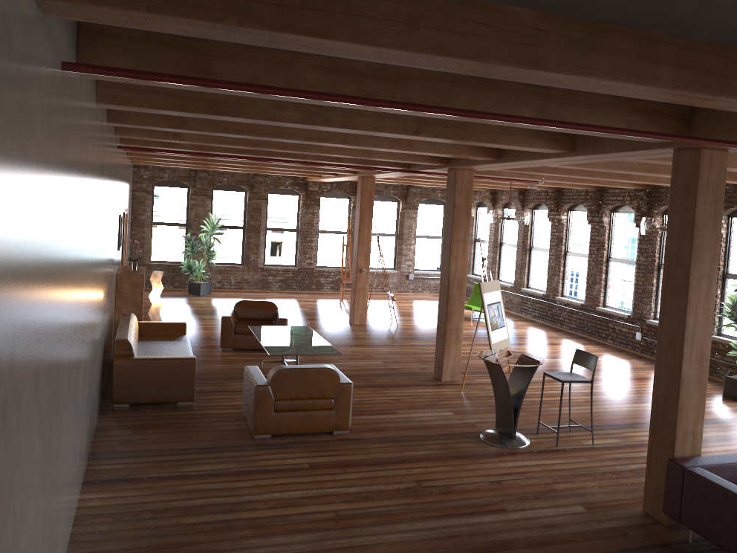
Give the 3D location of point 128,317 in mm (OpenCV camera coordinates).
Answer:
(-3302, 562, 9098)

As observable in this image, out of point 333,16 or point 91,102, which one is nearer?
point 333,16

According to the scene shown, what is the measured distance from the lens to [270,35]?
2.67 meters

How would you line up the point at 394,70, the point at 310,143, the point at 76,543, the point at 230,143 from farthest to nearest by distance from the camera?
the point at 230,143 > the point at 310,143 > the point at 76,543 > the point at 394,70

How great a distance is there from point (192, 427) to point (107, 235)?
232 centimetres

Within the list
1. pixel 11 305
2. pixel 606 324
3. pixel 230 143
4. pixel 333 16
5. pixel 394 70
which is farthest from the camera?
pixel 606 324

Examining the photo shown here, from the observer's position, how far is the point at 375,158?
352 inches

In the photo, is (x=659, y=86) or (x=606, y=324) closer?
(x=659, y=86)

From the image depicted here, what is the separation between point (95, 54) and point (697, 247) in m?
4.59

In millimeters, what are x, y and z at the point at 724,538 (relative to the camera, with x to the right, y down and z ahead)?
(2549, 1870, 4798)

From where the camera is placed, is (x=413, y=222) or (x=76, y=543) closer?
(x=76, y=543)

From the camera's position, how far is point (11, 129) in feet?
6.93

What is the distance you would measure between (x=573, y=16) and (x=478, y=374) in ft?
25.4

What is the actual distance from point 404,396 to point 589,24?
6364 millimetres

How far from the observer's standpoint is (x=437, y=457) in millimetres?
6679

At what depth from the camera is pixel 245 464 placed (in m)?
6.20

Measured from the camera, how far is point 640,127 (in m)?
4.95

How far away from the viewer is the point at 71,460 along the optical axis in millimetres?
4607

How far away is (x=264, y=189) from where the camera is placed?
1763 centimetres

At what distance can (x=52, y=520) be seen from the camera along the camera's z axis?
3.71 metres

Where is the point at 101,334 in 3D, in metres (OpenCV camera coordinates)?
(-2.88, 0.63, 7.15)

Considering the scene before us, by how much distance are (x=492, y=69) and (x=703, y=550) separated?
4189 mm

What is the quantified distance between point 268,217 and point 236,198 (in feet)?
3.27
